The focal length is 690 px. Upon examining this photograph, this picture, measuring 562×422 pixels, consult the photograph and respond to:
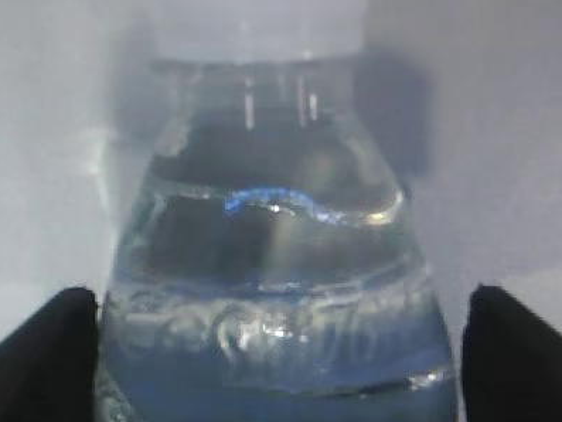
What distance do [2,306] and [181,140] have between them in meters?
0.054

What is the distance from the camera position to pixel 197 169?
0.133 m

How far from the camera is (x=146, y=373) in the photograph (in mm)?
109

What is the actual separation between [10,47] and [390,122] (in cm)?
7.4

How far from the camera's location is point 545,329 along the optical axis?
0.341ft

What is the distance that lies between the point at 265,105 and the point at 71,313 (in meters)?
0.052

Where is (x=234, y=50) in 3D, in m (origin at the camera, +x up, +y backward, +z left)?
(0.030, -0.128, 0.009)

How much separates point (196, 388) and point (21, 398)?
1.06 inches

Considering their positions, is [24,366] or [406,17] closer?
[24,366]

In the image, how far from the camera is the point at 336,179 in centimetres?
13.5

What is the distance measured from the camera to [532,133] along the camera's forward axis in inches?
5.33

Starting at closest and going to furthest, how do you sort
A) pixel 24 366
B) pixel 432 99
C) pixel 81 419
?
1. pixel 24 366
2. pixel 81 419
3. pixel 432 99

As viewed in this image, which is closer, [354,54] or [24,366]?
[24,366]

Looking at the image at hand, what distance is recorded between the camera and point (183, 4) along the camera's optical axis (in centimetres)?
12.7

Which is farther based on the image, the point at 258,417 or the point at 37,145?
the point at 37,145

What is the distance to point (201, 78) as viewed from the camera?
0.431ft

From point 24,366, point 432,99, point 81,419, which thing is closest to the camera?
point 24,366

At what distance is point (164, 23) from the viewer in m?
0.128

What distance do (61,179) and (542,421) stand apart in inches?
3.78

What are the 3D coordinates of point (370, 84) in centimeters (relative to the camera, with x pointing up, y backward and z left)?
(2.4, -13.2, -1.7)

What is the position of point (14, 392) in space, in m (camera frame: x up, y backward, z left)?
(-0.022, -0.087, 0.033)

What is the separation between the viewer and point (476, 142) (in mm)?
136
